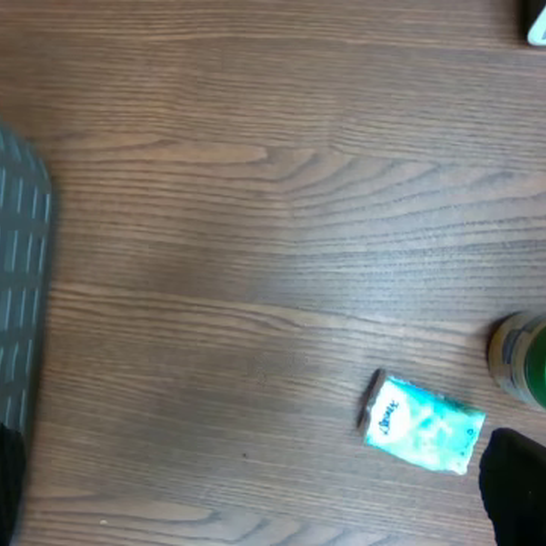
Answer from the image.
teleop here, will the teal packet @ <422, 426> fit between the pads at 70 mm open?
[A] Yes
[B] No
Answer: A
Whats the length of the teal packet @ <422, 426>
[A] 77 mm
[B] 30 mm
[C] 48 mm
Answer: A
